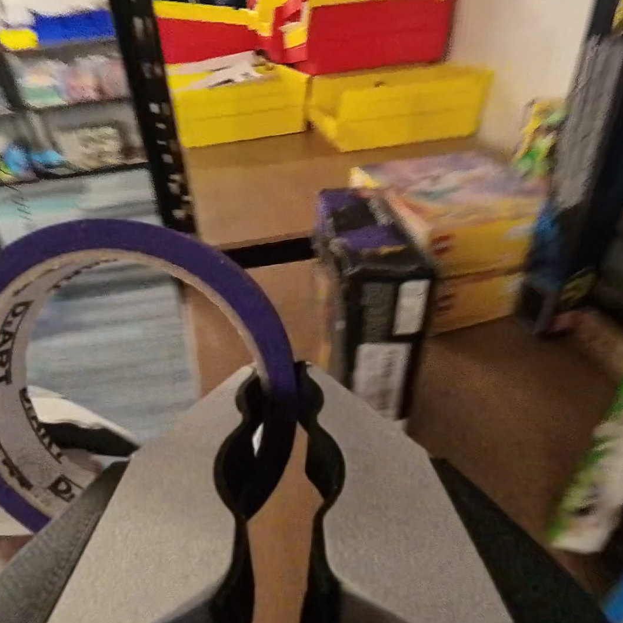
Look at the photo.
less depth (pixel (406, 0) vs the purple tape roll @ (113, 370)): pixel (406, 0)
distant one of pixel (152, 351), pixel (333, 618): pixel (152, 351)
nearest pick (pixel (519, 422), pixel (179, 546)): pixel (179, 546)
